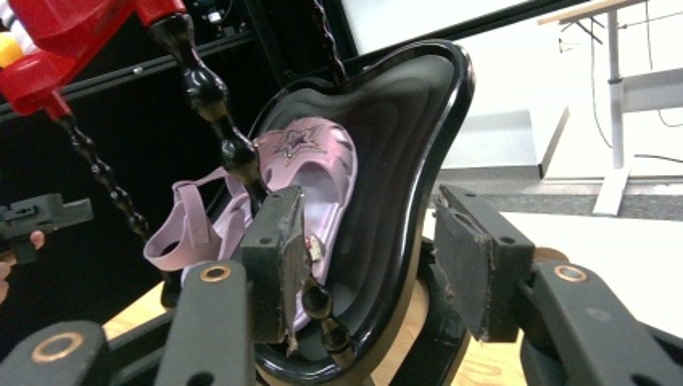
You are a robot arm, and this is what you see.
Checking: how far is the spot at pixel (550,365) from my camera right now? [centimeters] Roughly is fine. about 6 centimeters
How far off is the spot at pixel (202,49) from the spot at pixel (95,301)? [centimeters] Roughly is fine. about 92 centimeters
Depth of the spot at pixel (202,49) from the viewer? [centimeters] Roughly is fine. about 127 centimeters
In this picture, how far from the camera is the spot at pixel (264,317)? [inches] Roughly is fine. about 3 inches
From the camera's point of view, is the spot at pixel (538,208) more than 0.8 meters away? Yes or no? yes
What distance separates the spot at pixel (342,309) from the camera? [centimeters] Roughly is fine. about 22 centimeters
